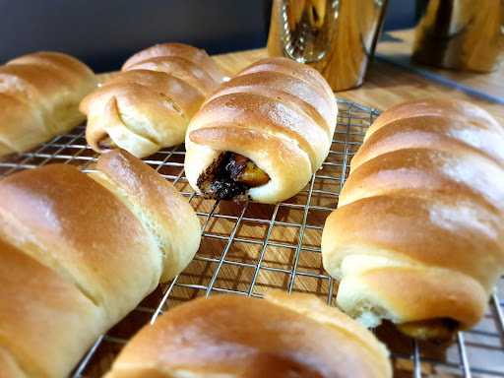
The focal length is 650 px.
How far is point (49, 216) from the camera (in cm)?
25.5
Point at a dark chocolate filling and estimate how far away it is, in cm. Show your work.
Location: (227, 177)
Edge pixels: (198, 186), (258, 168)
Apparent size = √((258 − 198)² + (186 − 168)²) = 63 px
Physical size ≈ 3.1 cm
Distance = focal length × physical size ÷ apparent size = 650 × 3.1 ÷ 63 = 32.0 cm
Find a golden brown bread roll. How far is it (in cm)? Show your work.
Location: (262, 133)
Edge pixels: (193, 188), (325, 82)
Apparent size = √((325 − 193)² + (188 − 82)²) = 169 px
Physical size ≈ 8.3 cm
Distance = focal length × physical size ÷ apparent size = 650 × 8.3 ÷ 169 = 31.9 cm
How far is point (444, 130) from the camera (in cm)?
29.1
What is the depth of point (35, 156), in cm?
37.0
